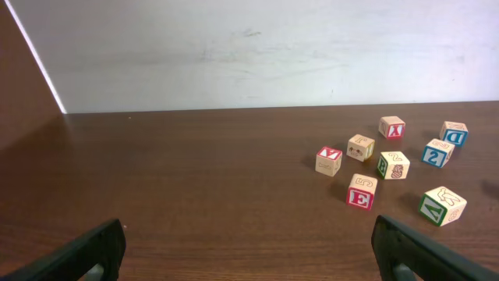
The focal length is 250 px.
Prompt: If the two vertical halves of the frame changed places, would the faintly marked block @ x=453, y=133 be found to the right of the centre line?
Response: no

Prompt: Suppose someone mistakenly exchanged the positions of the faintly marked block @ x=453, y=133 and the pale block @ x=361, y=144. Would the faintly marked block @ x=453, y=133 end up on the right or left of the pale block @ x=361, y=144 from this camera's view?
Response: left

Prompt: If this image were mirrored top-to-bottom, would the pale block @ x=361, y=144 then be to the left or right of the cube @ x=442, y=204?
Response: left

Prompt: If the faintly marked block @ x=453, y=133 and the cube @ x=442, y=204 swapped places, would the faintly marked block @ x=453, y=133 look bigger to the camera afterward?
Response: yes

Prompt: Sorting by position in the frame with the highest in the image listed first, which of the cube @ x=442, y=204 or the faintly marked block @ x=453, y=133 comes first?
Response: the faintly marked block

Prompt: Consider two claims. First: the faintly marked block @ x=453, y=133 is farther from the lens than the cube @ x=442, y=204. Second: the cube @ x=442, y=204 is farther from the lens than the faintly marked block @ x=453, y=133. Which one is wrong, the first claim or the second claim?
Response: the second claim

